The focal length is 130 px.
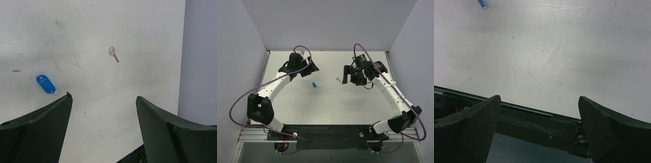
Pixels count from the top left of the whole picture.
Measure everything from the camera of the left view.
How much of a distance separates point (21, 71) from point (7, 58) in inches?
1.18

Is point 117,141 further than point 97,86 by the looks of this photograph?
Yes

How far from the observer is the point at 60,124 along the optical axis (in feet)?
0.383

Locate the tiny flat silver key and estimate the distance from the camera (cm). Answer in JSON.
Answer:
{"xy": [113, 54], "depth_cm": 39.2}

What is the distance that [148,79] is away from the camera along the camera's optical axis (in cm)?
51.8

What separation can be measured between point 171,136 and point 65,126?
0.097m

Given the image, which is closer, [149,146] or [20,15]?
[149,146]

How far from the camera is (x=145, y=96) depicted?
0.521m

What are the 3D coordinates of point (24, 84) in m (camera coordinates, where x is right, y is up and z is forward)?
(-0.162, -0.002, 0.259)

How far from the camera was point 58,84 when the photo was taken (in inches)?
11.83

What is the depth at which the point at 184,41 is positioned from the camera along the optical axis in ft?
2.295

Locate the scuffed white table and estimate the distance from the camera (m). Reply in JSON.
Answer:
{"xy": [142, 27], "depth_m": 0.457}

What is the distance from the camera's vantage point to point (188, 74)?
710 millimetres

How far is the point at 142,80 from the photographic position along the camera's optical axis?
49.5 centimetres

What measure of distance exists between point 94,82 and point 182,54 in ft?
1.927

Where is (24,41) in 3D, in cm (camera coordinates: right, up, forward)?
(-15.7, 7.8, 24.9)

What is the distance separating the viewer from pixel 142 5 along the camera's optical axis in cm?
44.0

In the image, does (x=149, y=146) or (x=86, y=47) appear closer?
(x=149, y=146)

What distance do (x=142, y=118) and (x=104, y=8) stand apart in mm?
325

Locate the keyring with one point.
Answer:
[46,84]
